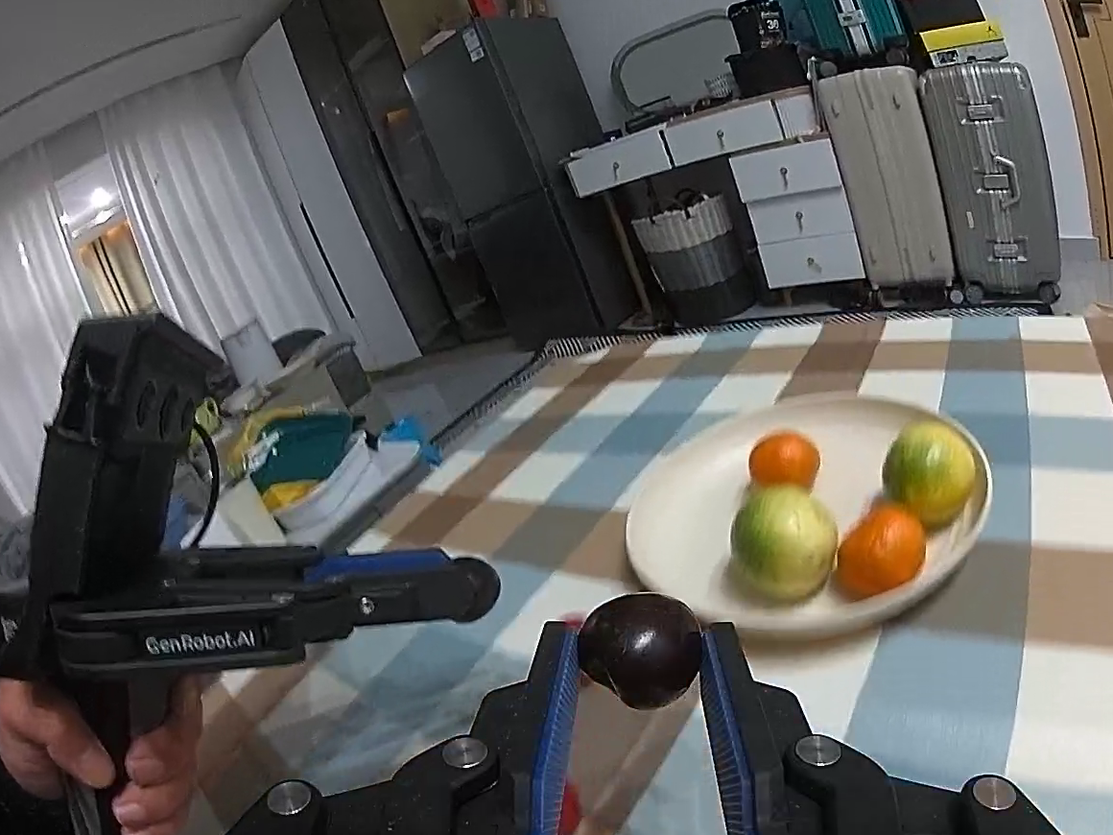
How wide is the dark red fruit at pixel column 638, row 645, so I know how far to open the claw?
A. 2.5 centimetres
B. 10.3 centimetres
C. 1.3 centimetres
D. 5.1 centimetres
A. 2.5 centimetres
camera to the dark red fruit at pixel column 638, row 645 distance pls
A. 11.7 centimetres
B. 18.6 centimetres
A. 11.7 centimetres
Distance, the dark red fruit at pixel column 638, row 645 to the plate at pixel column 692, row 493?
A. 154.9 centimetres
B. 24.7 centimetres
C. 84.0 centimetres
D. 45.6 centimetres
B. 24.7 centimetres
